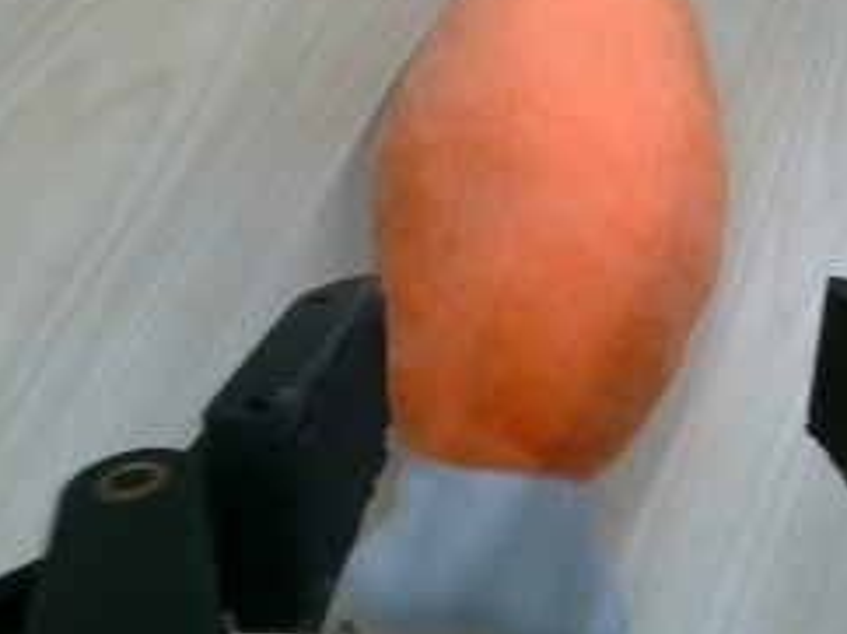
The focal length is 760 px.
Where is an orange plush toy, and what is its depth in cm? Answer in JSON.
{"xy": [547, 162], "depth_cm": 13.7}
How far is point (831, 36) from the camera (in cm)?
21.5
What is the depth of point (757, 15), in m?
0.215
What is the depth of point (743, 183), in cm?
20.0
